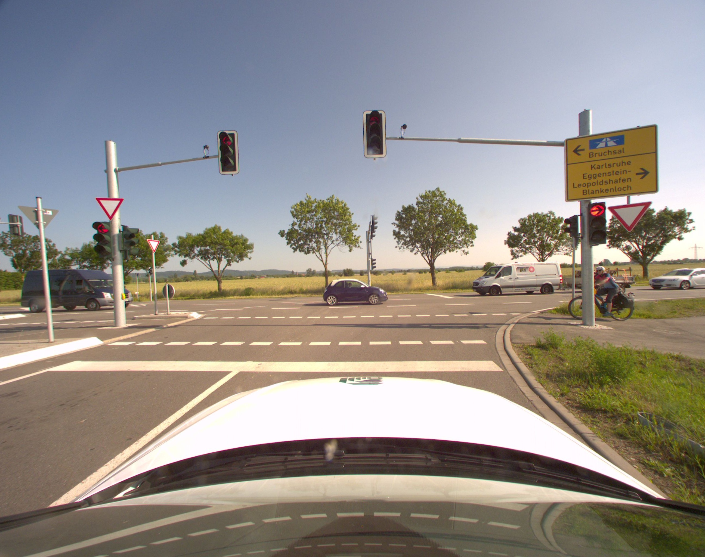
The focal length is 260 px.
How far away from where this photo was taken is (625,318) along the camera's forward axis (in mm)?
8377

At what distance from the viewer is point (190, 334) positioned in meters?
7.20

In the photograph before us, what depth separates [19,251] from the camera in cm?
3664

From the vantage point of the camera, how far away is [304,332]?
7.28 meters

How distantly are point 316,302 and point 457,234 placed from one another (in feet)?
86.8

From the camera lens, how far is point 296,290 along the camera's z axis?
3431 centimetres

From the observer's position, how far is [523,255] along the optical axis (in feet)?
126

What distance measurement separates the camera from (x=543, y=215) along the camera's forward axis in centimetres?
3222

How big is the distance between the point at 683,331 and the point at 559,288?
1279cm

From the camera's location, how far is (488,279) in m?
18.5

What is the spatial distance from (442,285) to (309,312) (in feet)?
86.2

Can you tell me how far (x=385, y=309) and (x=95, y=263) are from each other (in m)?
43.4

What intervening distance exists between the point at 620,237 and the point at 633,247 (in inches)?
134

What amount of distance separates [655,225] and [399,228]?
100 ft

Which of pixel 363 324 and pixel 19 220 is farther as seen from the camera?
pixel 19 220

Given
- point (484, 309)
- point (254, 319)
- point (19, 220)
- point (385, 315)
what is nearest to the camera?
point (254, 319)

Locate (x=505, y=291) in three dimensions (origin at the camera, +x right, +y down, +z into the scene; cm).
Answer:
(1037, 104, 1848)

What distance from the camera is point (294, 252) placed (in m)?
35.9

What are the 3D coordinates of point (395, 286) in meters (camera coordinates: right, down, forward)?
(5.35, 1.34, 37.27)

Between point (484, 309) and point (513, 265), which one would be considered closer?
point (484, 309)

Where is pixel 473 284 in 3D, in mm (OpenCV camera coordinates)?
(8731, 566, 19832)

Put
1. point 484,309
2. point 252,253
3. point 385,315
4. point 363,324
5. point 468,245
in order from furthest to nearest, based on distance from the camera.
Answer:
point 252,253
point 468,245
point 484,309
point 385,315
point 363,324

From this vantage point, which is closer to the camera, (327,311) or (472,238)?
(327,311)
